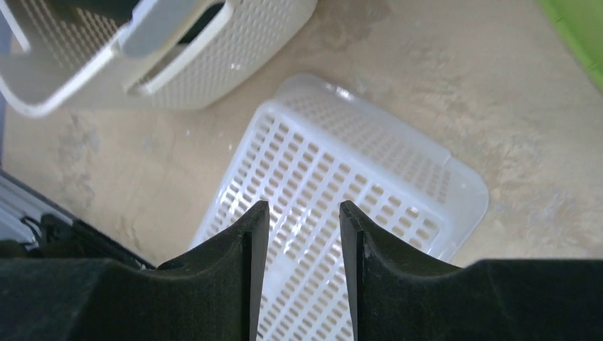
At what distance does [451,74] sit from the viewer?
306 millimetres

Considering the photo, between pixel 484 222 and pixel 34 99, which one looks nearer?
pixel 34 99

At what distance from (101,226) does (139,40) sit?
0.43 metres

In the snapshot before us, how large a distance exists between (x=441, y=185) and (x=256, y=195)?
0.17 meters

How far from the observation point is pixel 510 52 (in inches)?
11.28

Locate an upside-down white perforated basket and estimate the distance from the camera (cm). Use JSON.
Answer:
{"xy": [370, 177], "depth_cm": 24.8}

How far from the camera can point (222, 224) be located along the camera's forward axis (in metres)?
0.30

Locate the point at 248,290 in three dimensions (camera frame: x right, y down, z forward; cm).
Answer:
(-1.8, 3.6, 9.5)

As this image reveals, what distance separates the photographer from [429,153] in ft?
1.06

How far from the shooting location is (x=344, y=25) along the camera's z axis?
13.23 inches

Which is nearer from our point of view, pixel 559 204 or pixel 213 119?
pixel 559 204

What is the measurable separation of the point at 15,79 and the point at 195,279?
30.9 cm

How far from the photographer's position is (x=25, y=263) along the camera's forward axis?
1.37 inches

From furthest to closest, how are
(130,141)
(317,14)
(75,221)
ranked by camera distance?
1. (75,221)
2. (130,141)
3. (317,14)

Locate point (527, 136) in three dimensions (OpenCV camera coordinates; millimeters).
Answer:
(211, -36, 291)

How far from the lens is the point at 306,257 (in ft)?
0.91

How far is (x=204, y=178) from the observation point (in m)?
0.43

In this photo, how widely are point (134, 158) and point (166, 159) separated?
63mm
